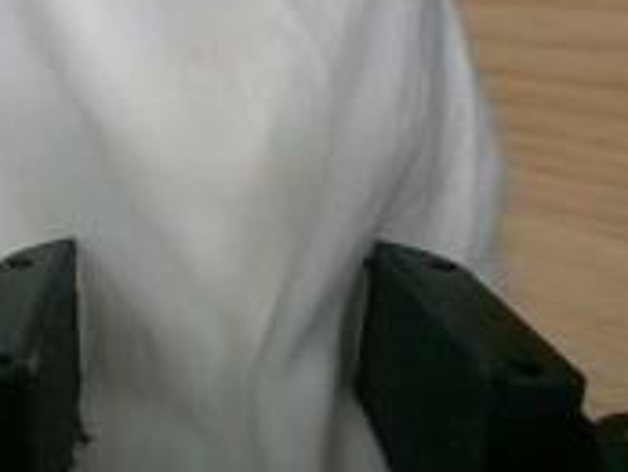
Does the spot at (139, 23) lie farther from the camera than the spot at (288, 397)? (Y/N)
Y.
Does the spot at (132, 285) lie farther from the camera than the spot at (16, 270)? (Y/N)
Y.
Checking: how far is the spot at (110, 393) from my camera right now, in cm?
10.0
Is the spot at (176, 303) nearer than 5 cm to the camera or not? (Y/N)
N.
